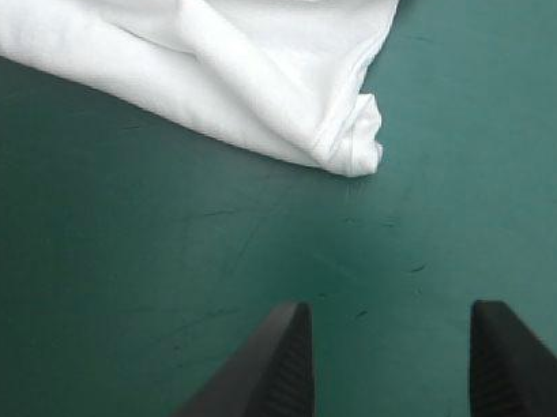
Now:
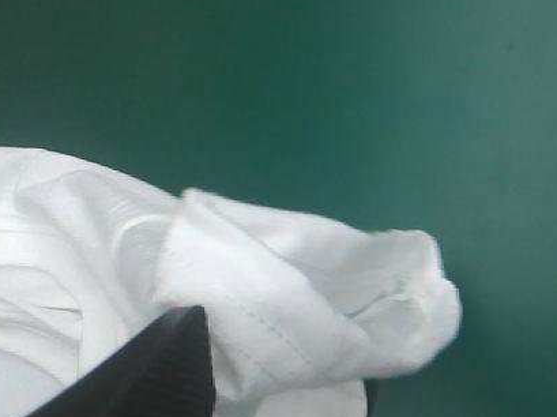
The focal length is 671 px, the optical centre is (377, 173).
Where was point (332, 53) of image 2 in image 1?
out of view
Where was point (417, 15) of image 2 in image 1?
out of view
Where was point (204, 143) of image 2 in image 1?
out of view
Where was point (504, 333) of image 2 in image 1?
out of view
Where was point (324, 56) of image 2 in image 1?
out of view
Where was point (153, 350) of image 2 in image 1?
on the gripper
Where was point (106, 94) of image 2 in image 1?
out of view
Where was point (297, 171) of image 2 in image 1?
out of view
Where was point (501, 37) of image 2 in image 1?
out of view
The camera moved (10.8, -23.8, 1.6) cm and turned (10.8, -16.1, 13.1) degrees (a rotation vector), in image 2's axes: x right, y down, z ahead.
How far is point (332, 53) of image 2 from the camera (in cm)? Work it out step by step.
Match in image 1: out of view, so can't triangulate
Depth ≈ 34.7 cm
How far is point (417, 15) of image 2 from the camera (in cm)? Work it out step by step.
Match in image 1: out of view, so can't triangulate
Depth ≈ 34.2 cm
